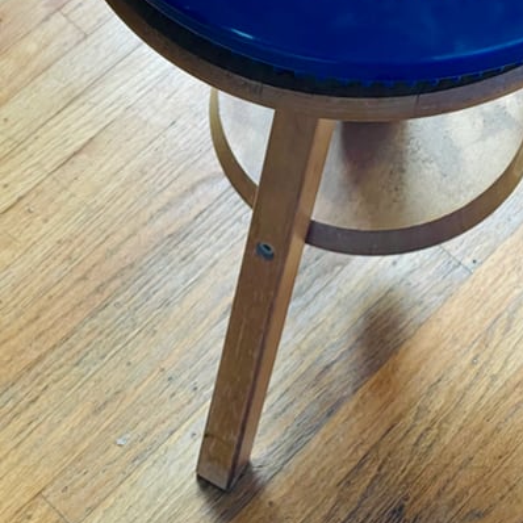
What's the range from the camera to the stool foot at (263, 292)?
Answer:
1238 mm
